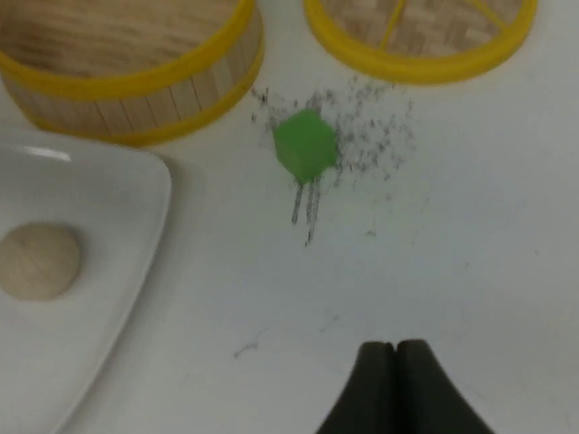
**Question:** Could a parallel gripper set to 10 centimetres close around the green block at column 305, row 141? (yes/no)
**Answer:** yes

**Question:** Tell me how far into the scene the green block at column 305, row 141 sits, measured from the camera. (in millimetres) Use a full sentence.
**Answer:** The range from the camera to the green block at column 305, row 141 is 445 millimetres.

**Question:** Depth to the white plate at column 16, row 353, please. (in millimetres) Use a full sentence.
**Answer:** From where the picture was taken, the white plate at column 16, row 353 is about 391 millimetres away.

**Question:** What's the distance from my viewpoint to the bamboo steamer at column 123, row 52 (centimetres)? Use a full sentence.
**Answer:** The camera is separated from the bamboo steamer at column 123, row 52 by 50.2 centimetres.

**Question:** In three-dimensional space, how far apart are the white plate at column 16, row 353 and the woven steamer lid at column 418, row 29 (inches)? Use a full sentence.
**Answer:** The direct distance between the white plate at column 16, row 353 and the woven steamer lid at column 418, row 29 works out to 15.4 inches.

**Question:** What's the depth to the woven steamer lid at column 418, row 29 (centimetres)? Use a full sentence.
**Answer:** The camera is separated from the woven steamer lid at column 418, row 29 by 52.4 centimetres.

